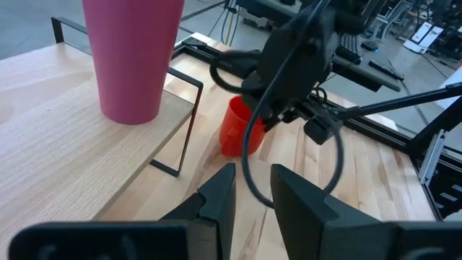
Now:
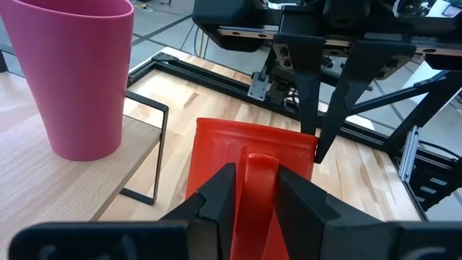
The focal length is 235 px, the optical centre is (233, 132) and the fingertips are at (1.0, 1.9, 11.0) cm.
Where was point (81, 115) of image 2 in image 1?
[131, 81]
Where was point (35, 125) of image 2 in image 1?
[88, 89]
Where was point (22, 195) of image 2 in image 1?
[74, 149]
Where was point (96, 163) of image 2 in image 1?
[137, 127]
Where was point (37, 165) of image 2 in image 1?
[90, 123]
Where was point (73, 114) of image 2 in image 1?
[125, 80]
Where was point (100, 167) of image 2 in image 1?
[141, 131]
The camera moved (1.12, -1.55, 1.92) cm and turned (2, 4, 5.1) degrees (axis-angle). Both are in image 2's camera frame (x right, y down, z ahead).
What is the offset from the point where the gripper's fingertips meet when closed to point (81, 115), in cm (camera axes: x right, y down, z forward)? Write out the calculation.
Match in image 1: (131, 81)
Lens distortion: small
Corrected for the turn = (131, 81) rotated by (-2, -4, -5.1) degrees = (108, 98)
Parallax in x = 108 - 81 = 27 px
Pixels from centre = 108 - 233 = -125 px
Depth = (focal length * move right - pixels from centre * move ahead) / parallax = (235 * 1.12 - (-125) * 1.92) / 27 = (263.2 - (-240)) / 27 = 503.2 / 27 = 18.6 cm
Right of the camera ~ -12.2 cm
Down from the camera ~ -1.4 cm
From the fingertips = (right, down, depth) - fingertips = (-12.2, -1.4, 18.6) - (1.0, 1.9, 11.0) = (-13.2, -3.3, 7.6) cm
Between the fingers? no
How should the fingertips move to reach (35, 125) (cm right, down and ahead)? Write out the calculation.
Match in image 1: (88, 89)
Lens distortion: small
Corrected for the turn = (88, 89) rotated by (-2, -4, -5.1) degrees = (62, 110)
Parallax in x = 62 - 35 = 27 px
Pixels from centre = 62 - 233 = -171 px
Depth = (focal length * move right - pixels from centre * move ahead) / parallax = (235 * 1.12 - (-171) * 1.92) / 27 = (263.2 - (-328.32)) / 27 = 591.52 / 27 = 21.9 cm
Right of the camera ~ -18.7 cm
Down from the camera ~ -0.7 cm
From the fingertips = (right, down, depth) - fingertips = (-18.7, -0.7, 21.9) - (1.0, 1.9, 11.0) = (-19.7, -2.6, 10.9) cm
Between the fingers? no
